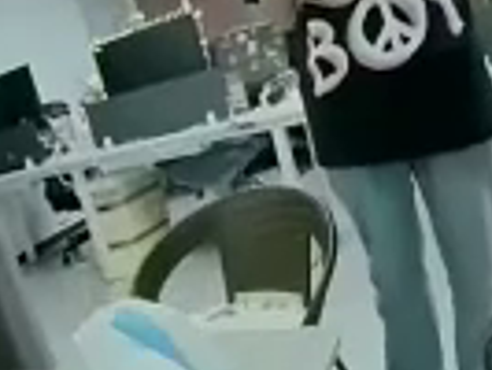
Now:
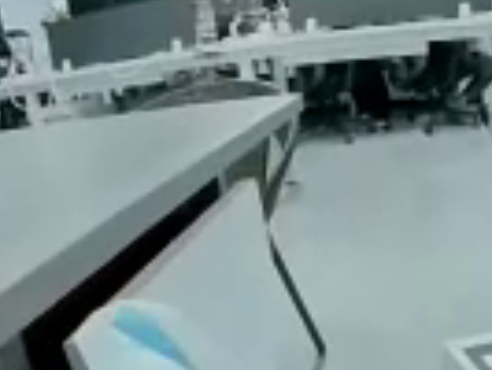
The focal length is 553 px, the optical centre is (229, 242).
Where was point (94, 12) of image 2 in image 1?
[129, 92]
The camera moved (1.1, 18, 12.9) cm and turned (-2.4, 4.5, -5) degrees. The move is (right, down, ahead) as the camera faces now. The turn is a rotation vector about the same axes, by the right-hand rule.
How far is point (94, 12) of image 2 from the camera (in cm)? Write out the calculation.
Same point in image 1: (129, 92)
Lens distortion: too large to triangulate
Estimated depth: about 248.9 cm
